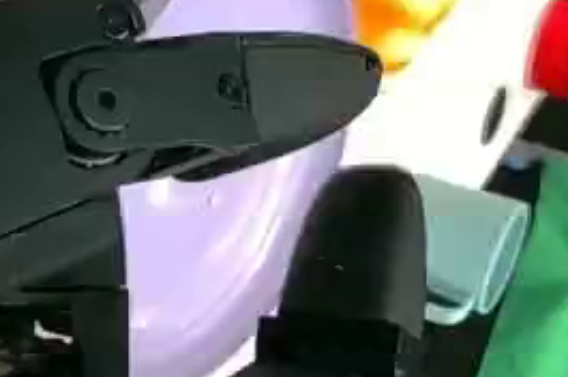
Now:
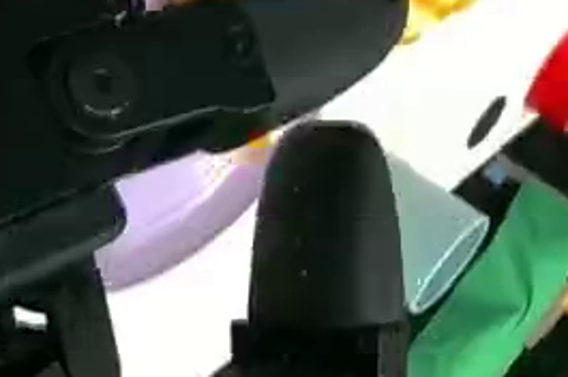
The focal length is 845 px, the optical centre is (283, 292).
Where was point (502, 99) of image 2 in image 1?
[503, 89]
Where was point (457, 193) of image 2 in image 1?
[488, 189]
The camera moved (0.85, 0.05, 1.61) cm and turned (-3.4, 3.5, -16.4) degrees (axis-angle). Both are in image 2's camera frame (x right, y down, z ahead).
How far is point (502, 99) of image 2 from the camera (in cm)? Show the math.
Same point in image 1: (503, 89)
Lens distortion: small
With the camera's turn undone = (503, 89) rotated by (3.4, -3.5, 16.4) degrees = (507, 103)
Parallax in x = 507 − 502 = 5 px, too small to triangulate
Depth ≈ 75.4 cm
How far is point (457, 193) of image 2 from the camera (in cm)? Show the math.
Same point in image 1: (488, 189)
Lens distortion: small
With the camera's turn undone = (488, 189) rotated by (3.4, -3.5, 16.4) degrees = (464, 195)
Parallax in x = 464 − 457 = 7 px, too small to triangulate
Depth ≈ 120.4 cm
